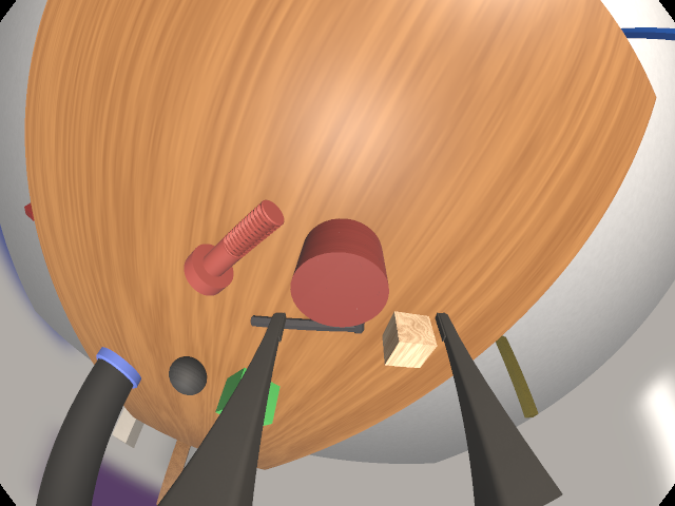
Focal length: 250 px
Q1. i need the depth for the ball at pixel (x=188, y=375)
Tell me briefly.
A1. I'd say 200 millimeters.

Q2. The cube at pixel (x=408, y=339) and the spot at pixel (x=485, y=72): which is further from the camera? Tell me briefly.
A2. The cube at pixel (x=408, y=339).

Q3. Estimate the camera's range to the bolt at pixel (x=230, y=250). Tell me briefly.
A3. Close to 126 millimeters.

